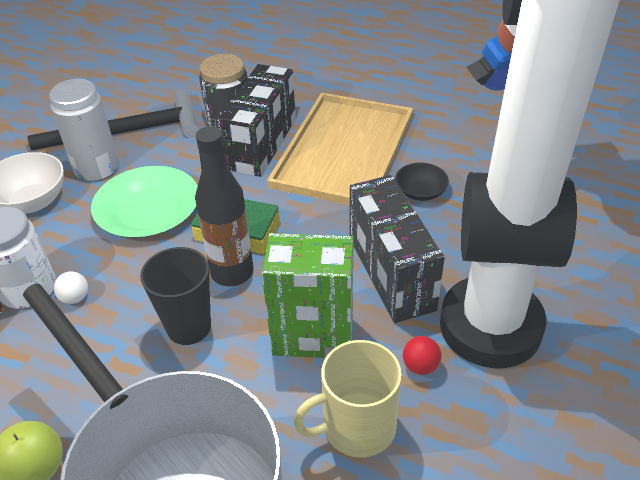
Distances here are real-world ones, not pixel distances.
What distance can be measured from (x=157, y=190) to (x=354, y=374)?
475mm

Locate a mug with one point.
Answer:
(356, 384)

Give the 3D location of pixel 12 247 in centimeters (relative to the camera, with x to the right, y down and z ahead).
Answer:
(-37.8, 0.9, 86.2)

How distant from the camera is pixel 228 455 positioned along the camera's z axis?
76.9 centimetres

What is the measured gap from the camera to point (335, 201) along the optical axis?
1064 mm

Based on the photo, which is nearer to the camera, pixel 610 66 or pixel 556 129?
pixel 556 129

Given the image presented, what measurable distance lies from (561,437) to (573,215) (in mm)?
255

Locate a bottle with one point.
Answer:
[222, 213]

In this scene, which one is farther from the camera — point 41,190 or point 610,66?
point 610,66

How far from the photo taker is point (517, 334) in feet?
2.744

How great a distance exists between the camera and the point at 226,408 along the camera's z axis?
2.442 ft

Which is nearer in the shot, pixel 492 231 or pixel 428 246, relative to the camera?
pixel 492 231

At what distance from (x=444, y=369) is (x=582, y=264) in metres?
0.268

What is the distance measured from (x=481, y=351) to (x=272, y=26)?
0.903 metres

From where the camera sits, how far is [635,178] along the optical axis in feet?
3.559

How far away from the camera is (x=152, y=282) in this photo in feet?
2.798

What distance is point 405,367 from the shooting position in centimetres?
84.9

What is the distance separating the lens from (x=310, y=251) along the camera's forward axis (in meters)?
0.782

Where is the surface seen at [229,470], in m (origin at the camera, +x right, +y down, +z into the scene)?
(-0.098, 0.249, 0.757)
